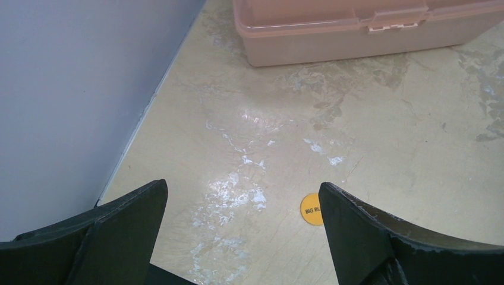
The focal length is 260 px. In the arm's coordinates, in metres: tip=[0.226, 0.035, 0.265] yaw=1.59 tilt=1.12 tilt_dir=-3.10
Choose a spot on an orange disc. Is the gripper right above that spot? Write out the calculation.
Orange disc: pixel (311, 209)
Going straight down, the gripper lands at: (255, 206)
Offset right in the picture: about 0.086 m
Offset up in the picture: about -0.005 m
Picture right, in the arm's axes = (cos(yaw), sin(yaw)) = (cos(1.59), sin(1.59)) = (-0.019, 1.000)
Picture up, in the arm's axes = (-sin(yaw), cos(yaw)) = (-1.000, -0.019)
Move = offset right * picture right + offset up * picture up = 0.086 * (-0.019, 1.000) + (-0.005) * (-1.000, -0.019) = (0.003, 0.086) m
New position = tip + move = (0.226, 0.035) + (0.003, 0.086) = (0.229, 0.121) m
Distance to move = sqrt(0.003^2 + 0.086^2) = 0.086 m
Lined up (within 0.02 m)? 0.086 >= 0.02, so no
